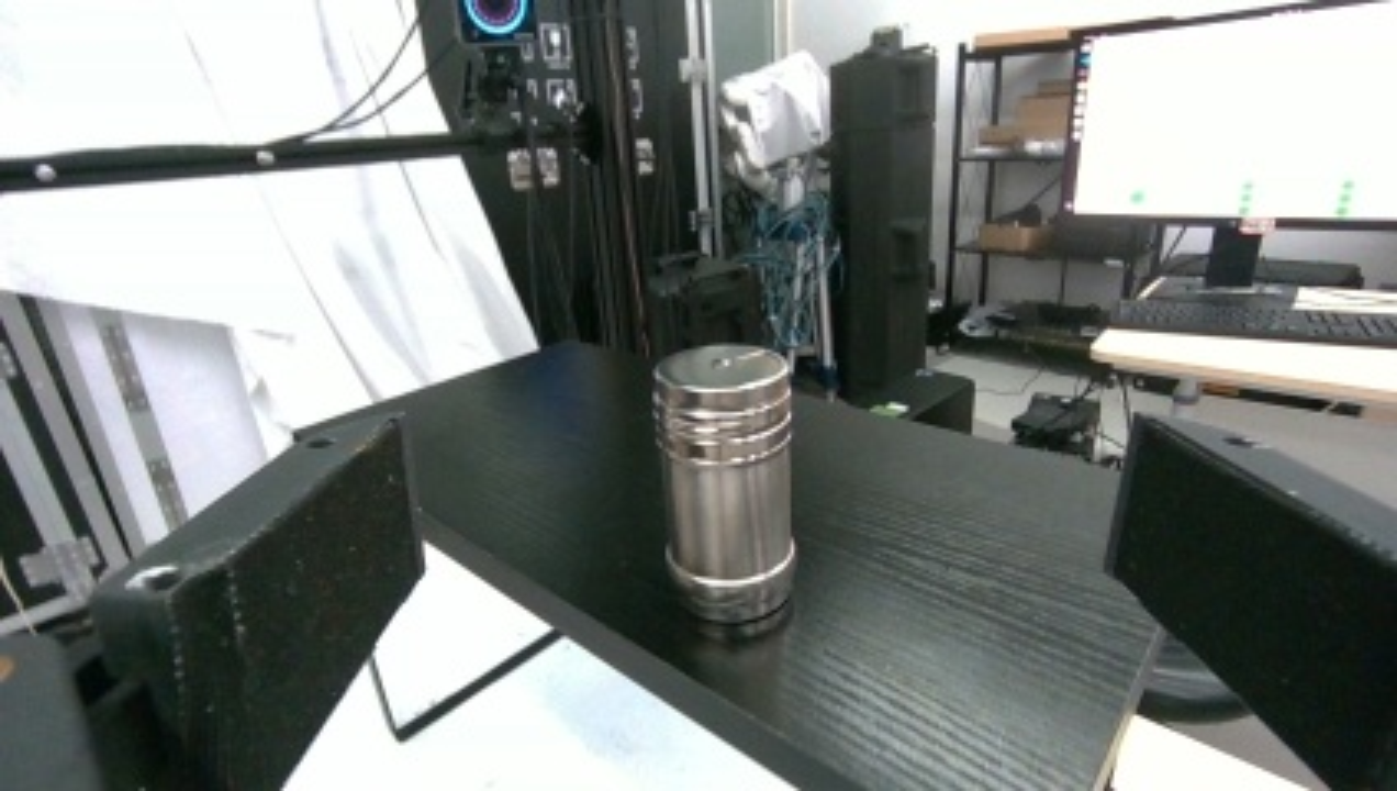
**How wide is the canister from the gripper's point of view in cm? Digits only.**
3.8

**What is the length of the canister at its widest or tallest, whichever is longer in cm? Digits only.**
9.1

